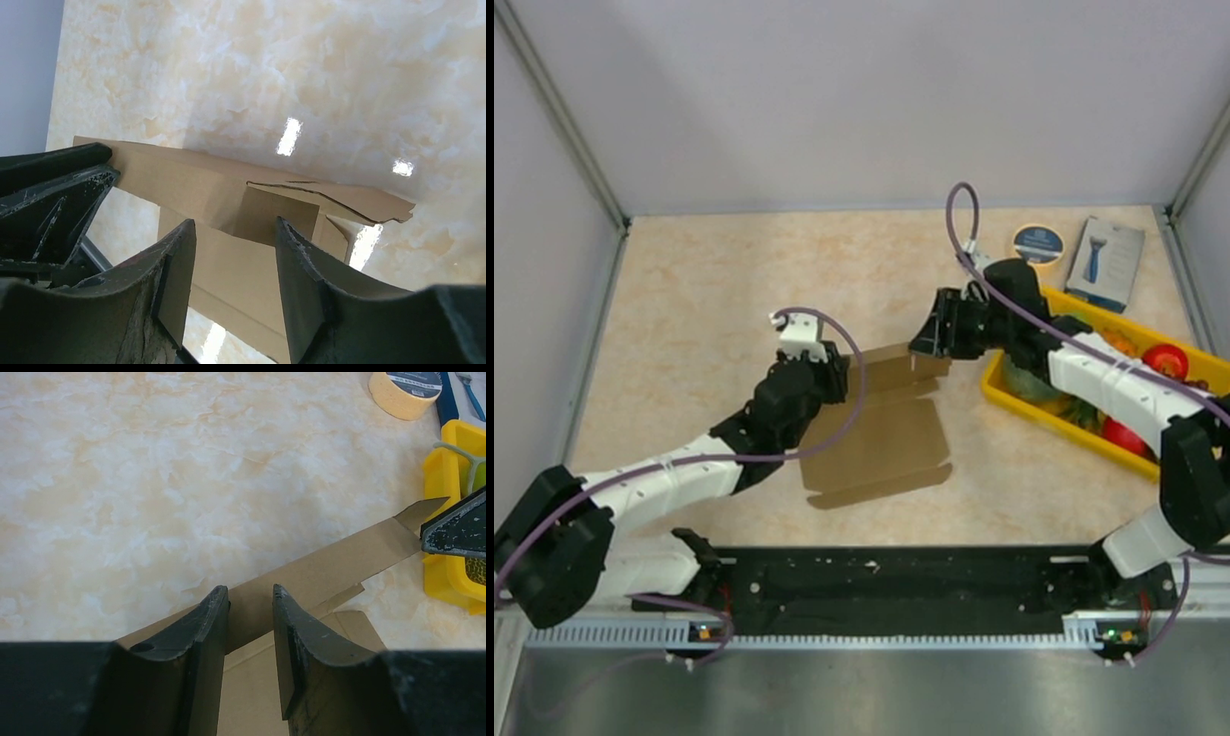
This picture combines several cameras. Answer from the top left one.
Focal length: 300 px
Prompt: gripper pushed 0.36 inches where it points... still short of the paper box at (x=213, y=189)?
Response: yep

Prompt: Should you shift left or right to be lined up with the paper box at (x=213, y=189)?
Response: Easy: left.

